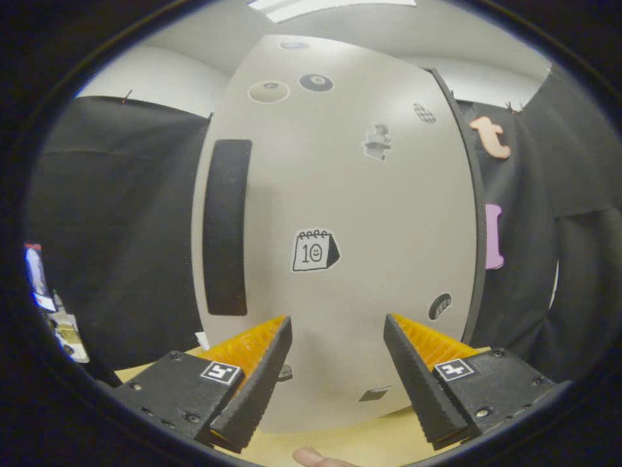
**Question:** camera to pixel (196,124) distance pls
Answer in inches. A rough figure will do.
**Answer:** 37 inches

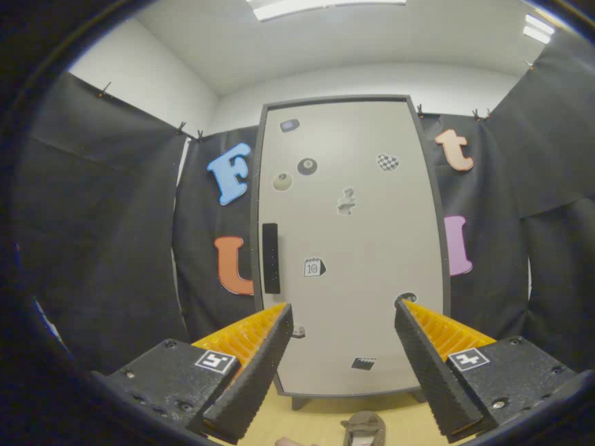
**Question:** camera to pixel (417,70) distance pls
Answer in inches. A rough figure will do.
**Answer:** 52 inches

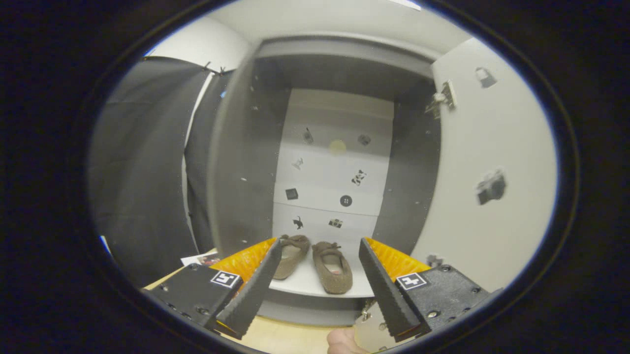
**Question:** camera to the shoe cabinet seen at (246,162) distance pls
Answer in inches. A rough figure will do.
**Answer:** 11 inches

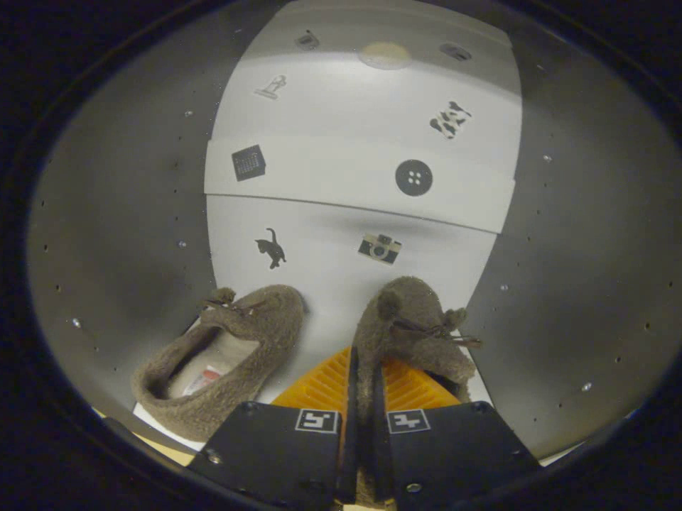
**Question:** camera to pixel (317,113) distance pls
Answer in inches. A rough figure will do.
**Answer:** 7 inches

